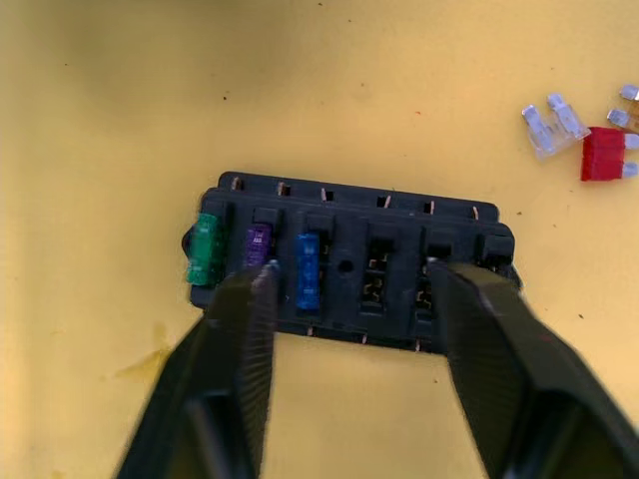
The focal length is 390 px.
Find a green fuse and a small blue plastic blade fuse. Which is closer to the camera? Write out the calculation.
Green fuse: pixel (205, 239), depth ≈ 11.7 cm
Small blue plastic blade fuse: pixel (566, 117), depth ≈ 14.5 cm
Depths: 11.7 < 14.5
Closer to the camera: green fuse
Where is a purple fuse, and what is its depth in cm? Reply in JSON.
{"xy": [258, 235], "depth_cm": 11.8}
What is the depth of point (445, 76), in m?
0.146
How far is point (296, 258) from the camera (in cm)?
12.0
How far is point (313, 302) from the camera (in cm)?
11.8
